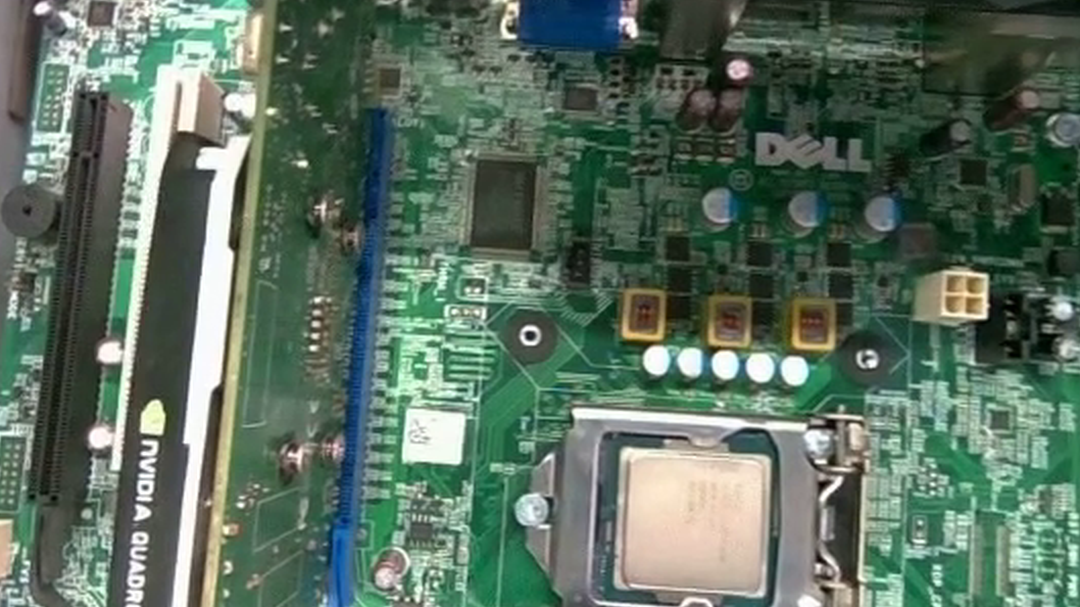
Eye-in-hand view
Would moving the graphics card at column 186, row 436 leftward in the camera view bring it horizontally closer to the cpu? no
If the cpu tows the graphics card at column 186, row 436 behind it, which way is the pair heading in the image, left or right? right
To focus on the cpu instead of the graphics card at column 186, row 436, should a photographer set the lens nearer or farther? farther
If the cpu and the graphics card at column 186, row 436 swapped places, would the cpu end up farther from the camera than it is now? no
